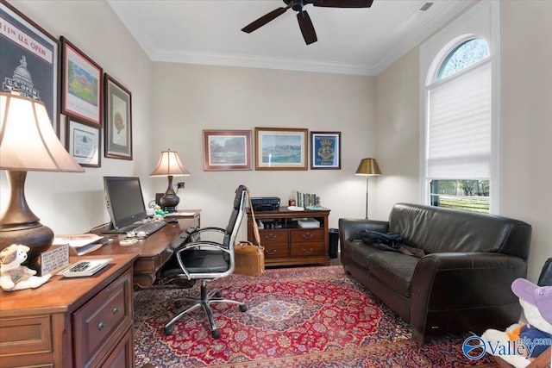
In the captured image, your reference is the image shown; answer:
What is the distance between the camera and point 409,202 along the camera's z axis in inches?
121

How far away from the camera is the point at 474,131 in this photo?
2258mm

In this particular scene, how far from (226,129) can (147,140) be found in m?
1.07

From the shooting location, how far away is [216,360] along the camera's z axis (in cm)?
154

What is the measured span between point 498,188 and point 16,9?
11.6 ft

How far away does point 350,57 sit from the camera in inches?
135

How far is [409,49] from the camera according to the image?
3039 millimetres

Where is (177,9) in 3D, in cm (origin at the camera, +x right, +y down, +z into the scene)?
(-102, -180, 239)

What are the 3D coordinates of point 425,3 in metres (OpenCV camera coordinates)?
(1.51, -1.83, 2.34)

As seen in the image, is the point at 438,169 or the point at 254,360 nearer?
the point at 254,360

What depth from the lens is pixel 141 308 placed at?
7.07 feet

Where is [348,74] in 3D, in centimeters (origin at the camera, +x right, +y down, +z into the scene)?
(116, -177, 374)

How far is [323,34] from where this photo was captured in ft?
9.38

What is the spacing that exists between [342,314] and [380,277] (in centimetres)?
47

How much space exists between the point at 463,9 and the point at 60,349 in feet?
12.2

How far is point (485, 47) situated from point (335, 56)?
1741 millimetres

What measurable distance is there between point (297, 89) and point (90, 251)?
3276mm

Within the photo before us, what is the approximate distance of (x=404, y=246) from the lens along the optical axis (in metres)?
2.53

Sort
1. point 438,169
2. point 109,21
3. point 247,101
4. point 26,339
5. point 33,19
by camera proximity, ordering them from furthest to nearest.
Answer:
point 247,101 > point 438,169 > point 109,21 > point 33,19 > point 26,339

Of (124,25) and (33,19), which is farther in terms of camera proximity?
(124,25)

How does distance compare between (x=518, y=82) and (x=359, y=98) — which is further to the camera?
(x=359, y=98)

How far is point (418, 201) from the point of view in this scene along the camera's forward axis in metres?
2.92

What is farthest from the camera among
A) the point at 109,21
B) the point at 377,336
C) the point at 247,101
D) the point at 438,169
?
the point at 247,101
